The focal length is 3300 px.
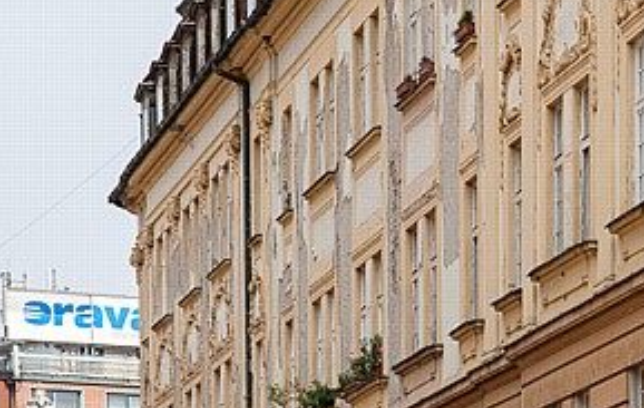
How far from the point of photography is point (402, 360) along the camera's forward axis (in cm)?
4622

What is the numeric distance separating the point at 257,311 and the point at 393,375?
11473mm

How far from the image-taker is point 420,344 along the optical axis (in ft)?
149

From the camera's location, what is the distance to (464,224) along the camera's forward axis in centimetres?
4257

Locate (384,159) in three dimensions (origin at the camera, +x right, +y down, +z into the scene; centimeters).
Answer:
(91, -65, 4803)

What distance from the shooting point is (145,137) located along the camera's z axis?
7238cm

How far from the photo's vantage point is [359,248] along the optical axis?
1949 inches

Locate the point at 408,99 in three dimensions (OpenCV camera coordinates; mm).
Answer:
(1214, -1463, 46065)

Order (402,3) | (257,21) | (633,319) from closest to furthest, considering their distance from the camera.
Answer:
(633,319) < (402,3) < (257,21)

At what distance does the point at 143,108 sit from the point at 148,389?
629cm

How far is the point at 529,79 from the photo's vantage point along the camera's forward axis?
127 feet

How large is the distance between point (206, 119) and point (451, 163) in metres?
21.0

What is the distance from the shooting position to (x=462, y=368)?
139 feet

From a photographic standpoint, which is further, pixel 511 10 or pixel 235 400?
pixel 235 400

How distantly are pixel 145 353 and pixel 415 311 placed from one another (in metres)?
28.0

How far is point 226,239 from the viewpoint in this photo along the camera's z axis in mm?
61838

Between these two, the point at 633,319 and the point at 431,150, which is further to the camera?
the point at 431,150

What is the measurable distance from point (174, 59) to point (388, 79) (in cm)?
2108

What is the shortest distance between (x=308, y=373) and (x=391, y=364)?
652cm

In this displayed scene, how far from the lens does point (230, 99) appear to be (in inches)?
2412

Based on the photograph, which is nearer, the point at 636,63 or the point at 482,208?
the point at 636,63

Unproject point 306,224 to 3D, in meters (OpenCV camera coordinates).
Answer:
(-0.26, 0.33, 54.01)

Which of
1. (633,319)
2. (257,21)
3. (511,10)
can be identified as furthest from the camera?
(257,21)
